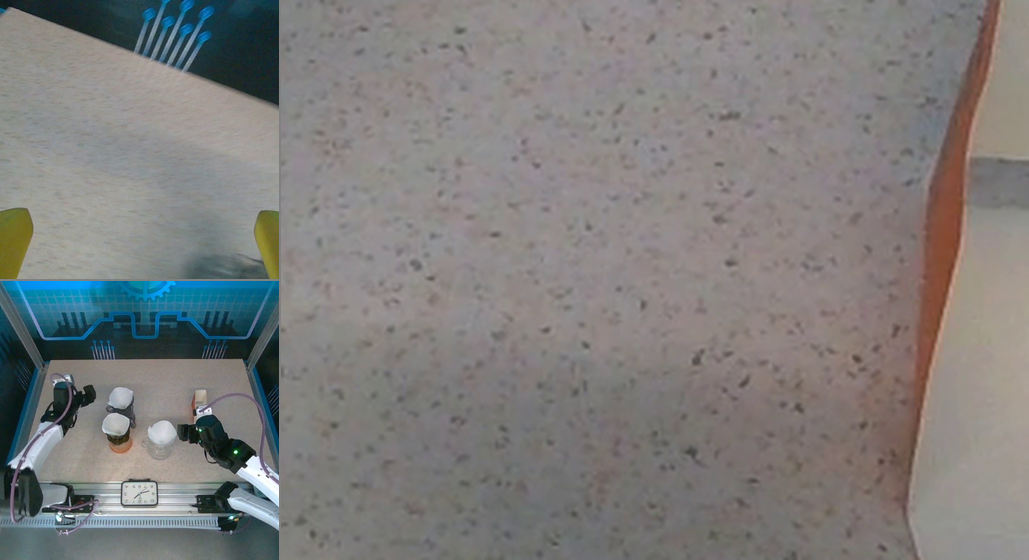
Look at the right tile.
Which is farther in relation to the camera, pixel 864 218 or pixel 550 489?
pixel 864 218

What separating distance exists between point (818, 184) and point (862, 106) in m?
0.037

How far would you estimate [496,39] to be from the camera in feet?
1.384

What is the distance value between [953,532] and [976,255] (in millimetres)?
95

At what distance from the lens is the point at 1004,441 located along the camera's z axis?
0.327 meters

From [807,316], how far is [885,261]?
0.032 m

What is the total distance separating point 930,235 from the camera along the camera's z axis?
34.7 centimetres

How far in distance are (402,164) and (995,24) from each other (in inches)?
8.09

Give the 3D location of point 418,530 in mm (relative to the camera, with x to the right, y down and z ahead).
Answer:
(-68, 72, 315)

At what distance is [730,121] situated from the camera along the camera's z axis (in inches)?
15.65

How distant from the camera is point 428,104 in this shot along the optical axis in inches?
15.95

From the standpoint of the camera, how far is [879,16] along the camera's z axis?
423 millimetres

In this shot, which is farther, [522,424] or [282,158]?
[282,158]

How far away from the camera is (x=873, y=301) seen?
35.6 centimetres

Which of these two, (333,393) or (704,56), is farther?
(704,56)

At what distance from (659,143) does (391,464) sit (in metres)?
0.145

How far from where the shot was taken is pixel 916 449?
11.54 inches

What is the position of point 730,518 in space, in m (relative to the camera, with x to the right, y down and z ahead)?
(0.021, 0.068, 0.317)

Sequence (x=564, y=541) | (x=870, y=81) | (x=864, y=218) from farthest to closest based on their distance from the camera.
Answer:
(x=870, y=81) > (x=864, y=218) > (x=564, y=541)

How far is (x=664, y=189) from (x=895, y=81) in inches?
3.63

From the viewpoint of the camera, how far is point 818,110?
399 mm

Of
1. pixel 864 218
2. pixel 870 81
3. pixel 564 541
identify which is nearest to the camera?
pixel 564 541

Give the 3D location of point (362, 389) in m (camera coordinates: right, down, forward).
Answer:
(-0.091, 0.034, 0.341)
